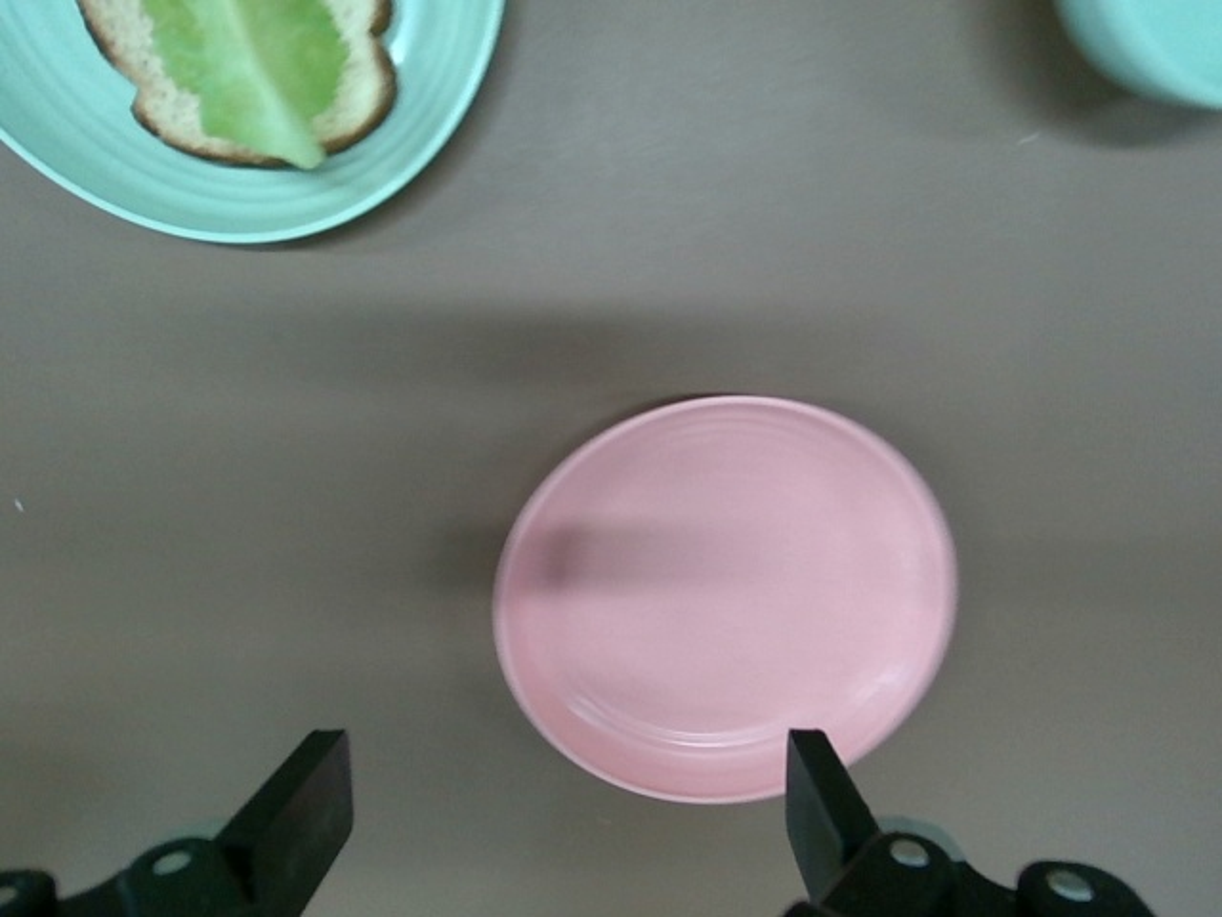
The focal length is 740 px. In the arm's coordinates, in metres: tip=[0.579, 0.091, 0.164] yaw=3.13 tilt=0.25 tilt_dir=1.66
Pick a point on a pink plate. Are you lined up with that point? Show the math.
Pink plate: at (728, 574)
Spot straight below the gripper: (580, 487)
Gap right in the image: about 0.066 m
Gap up in the image: about -0.048 m
Image right, in the arm's axes = (cos(yaw), sin(yaw)) = (cos(3.13), sin(3.13)) = (-1.000, 0.012)
Image up, in the arm's axes = (-sin(yaw), cos(yaw)) = (-0.012, -1.000)
Move = gap right * image right + gap up * image up = 0.066 * (-1.000, 0.012) + (-0.048) * (-0.012, -1.000) = (-0.065, 0.049) m
New position = tip + move = (0.579, 0.091) + (-0.065, 0.049) = (0.514, 0.140) m
Length of the move = sqrt((-0.065)^2 + 0.049^2) = 0.081 m
Lined up (within 0.02 m)? 0.081 >= 0.02, so no
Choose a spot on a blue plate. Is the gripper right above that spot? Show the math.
Blue plate: at (65, 104)
Spot straight below the gripper: (580, 487)
Gap right in the image: about -0.175 m
Gap up in the image: about 0.152 m
Image right, in the arm's axes = (cos(yaw), sin(yaw)) = (cos(3.13), sin(3.13)) = (-1.000, 0.012)
Image up, in the arm's axes = (-sin(yaw), cos(yaw)) = (-0.012, -1.000)
Move = gap right * image right + gap up * image up = -0.175 * (-1.000, 0.012) + 0.152 * (-0.012, -1.000) = (0.173, -0.154) m
New position = tip + move = (0.579, 0.091) + (0.173, -0.154) = (0.752, -0.063) m
Length of the move = sqrt(0.173^2 + (-0.154)^2) = 0.232 m
Lined up (within 0.02 m)? 0.232 >= 0.02, so no
